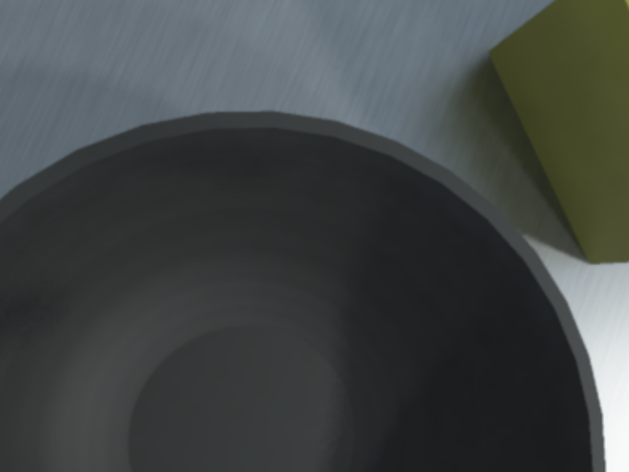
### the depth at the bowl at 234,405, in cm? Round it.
21cm.

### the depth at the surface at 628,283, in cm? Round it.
23cm.

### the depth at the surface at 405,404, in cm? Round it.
21cm.

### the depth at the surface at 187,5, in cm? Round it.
22cm.

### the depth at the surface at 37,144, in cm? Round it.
21cm.

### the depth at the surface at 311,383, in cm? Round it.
21cm.

